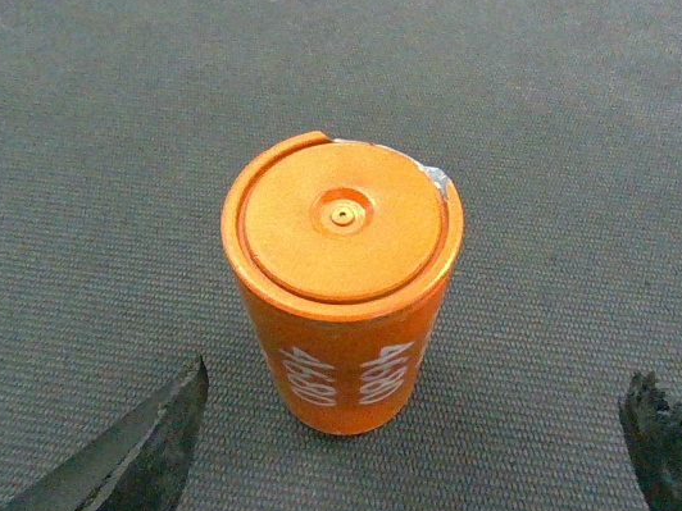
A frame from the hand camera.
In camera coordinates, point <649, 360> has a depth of 6in.
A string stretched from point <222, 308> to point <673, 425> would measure 5in.
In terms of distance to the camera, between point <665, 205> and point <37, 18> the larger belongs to point <37, 18>.
